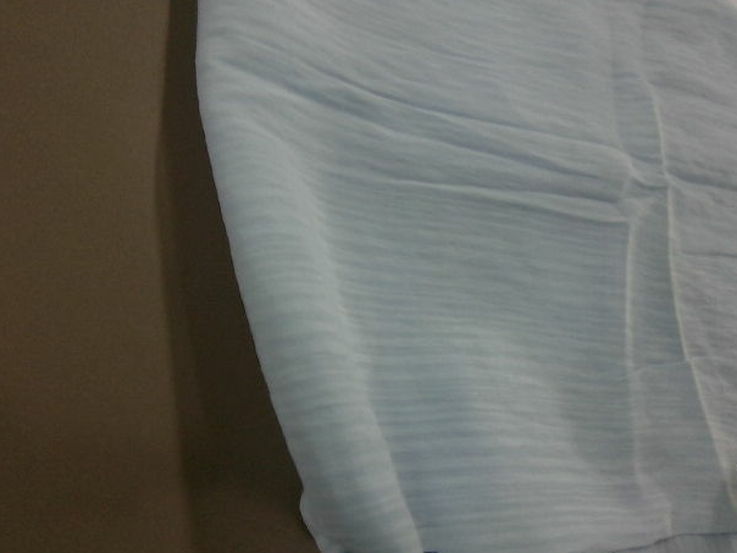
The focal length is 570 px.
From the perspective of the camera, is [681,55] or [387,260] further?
[681,55]

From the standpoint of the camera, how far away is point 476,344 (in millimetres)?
199

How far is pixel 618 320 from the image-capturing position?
226mm

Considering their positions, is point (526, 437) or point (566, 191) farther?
point (566, 191)

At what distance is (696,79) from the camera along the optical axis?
10.47 inches

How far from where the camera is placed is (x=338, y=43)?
0.200m

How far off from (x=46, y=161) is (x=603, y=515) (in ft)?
0.712

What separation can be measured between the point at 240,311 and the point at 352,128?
0.241ft

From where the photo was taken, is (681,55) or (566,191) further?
(681,55)

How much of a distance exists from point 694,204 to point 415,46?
14.5cm

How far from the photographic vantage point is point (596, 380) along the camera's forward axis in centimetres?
21.6

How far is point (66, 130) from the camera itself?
168mm

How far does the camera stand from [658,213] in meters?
0.243

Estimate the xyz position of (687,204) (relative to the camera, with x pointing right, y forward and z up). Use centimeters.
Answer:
(14.2, 25.0, 3.2)

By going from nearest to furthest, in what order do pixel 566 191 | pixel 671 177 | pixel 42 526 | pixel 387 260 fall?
pixel 42 526
pixel 387 260
pixel 566 191
pixel 671 177

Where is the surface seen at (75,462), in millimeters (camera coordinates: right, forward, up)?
(-79, 153, -50)

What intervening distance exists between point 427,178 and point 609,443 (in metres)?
0.120

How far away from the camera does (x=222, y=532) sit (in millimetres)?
162

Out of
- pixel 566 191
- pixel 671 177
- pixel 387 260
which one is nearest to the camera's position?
pixel 387 260

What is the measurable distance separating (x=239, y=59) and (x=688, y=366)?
21.2 centimetres

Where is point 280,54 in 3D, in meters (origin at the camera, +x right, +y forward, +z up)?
(-0.029, 0.190, 0.074)

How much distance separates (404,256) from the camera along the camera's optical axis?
0.196m
